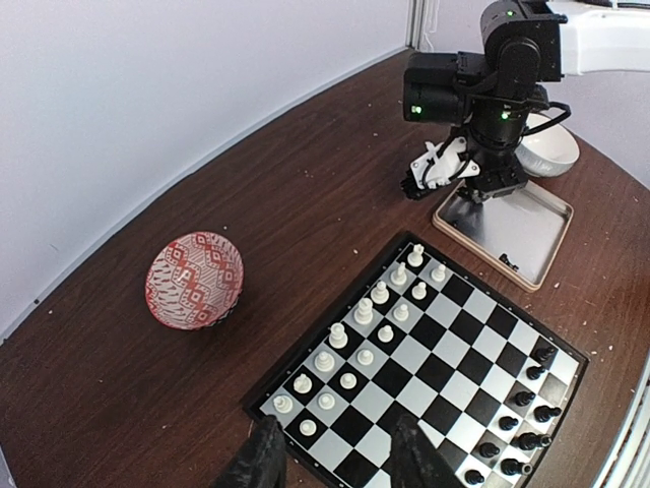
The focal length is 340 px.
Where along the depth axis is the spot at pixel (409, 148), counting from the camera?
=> It's 51.6cm away.
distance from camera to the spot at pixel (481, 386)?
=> I'd estimate 31.4cm.
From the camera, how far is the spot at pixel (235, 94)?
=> 50.9cm.
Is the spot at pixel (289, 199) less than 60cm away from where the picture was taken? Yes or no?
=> Yes
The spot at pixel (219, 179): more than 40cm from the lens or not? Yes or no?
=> Yes
